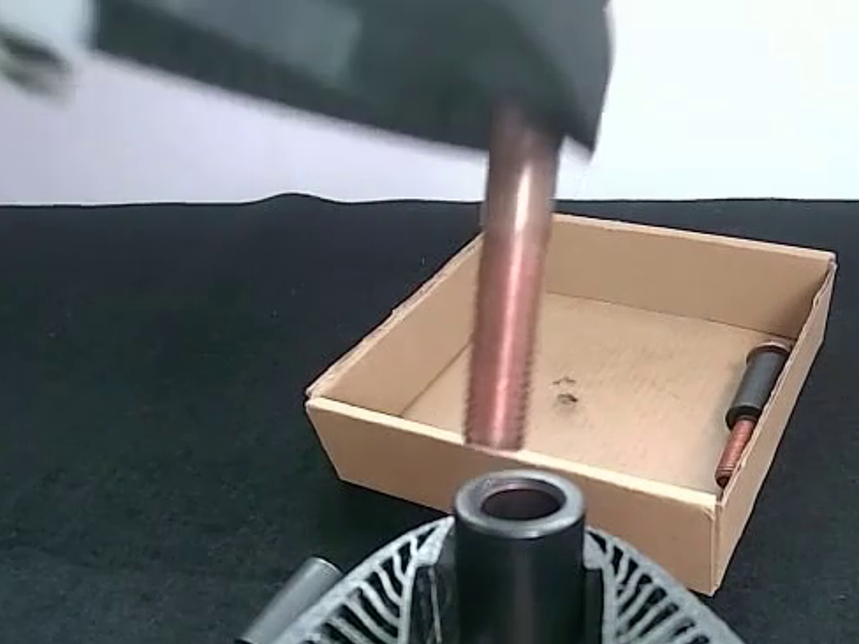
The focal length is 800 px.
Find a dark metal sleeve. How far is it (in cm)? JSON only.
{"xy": [507, 634], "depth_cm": 11.7}
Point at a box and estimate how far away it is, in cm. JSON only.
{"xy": [653, 317], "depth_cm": 38.7}
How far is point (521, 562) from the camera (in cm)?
11.2
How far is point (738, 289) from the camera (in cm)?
36.0
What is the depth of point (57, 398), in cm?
41.6
